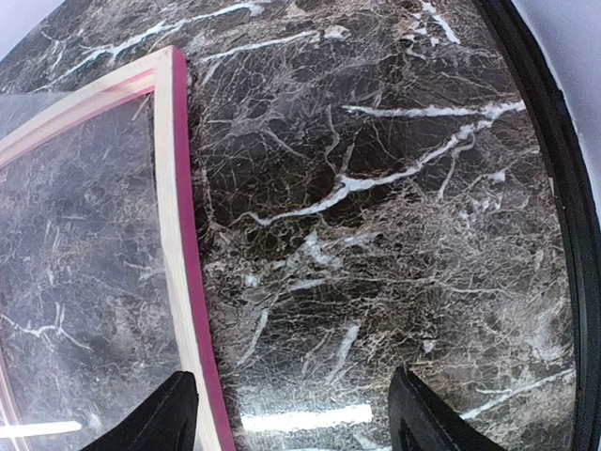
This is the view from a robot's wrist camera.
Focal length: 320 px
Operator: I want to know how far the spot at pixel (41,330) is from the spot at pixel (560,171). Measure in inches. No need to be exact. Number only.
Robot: 17
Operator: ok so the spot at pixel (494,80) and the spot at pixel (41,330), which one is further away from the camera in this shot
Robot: spot at pixel (41,330)
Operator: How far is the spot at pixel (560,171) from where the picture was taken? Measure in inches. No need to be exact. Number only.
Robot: 6
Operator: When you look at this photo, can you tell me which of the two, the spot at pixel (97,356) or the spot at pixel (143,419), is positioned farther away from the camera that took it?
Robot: spot at pixel (97,356)
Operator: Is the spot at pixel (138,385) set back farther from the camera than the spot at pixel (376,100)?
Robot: Yes
